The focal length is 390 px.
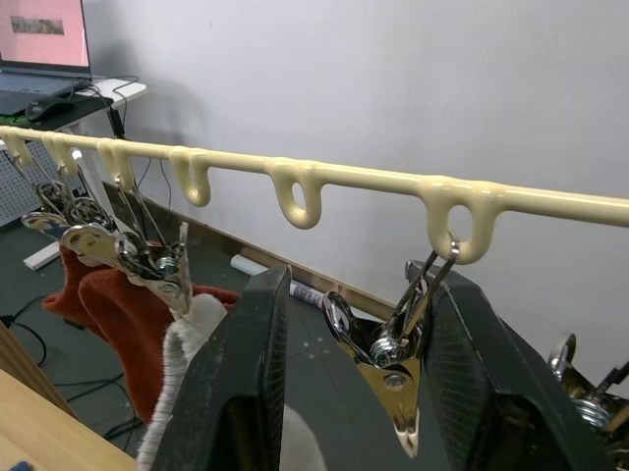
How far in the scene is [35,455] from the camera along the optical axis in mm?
292

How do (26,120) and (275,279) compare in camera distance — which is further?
(26,120)

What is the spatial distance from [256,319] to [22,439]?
13.89 inches

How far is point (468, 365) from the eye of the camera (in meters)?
0.07

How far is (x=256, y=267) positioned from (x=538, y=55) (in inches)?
37.03

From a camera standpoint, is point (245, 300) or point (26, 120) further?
point (26, 120)

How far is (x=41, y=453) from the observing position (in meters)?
0.29

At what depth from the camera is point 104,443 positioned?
0.30 metres

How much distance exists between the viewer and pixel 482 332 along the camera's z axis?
0.07 meters

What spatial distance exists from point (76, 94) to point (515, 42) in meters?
1.02

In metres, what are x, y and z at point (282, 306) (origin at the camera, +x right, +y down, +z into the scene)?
(-0.007, 0.016, 0.084)

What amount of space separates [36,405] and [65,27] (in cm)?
107.5

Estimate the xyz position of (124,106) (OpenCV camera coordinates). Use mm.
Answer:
(-486, -322, 965)

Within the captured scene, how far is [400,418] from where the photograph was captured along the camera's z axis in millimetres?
108

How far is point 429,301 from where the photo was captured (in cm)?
8.8

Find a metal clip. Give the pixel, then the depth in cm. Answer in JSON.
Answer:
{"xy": [388, 368], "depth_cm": 9.2}

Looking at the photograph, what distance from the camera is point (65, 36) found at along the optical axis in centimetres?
102.1
